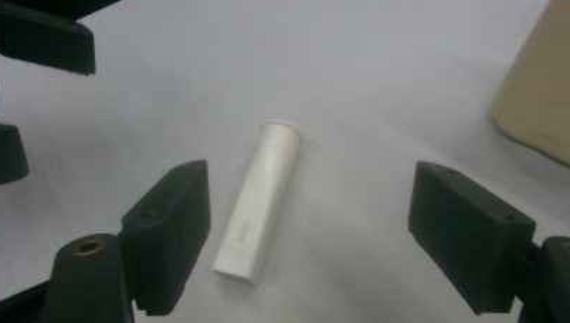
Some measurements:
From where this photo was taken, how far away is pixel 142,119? roughly 22.9 cm
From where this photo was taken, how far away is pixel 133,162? roughly 20.6 cm
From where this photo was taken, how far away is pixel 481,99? roughly 20.6 cm
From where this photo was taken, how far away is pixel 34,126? roughly 23.5 cm
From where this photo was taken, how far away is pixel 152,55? roughly 27.4 cm
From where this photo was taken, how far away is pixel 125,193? roughly 19.3 cm
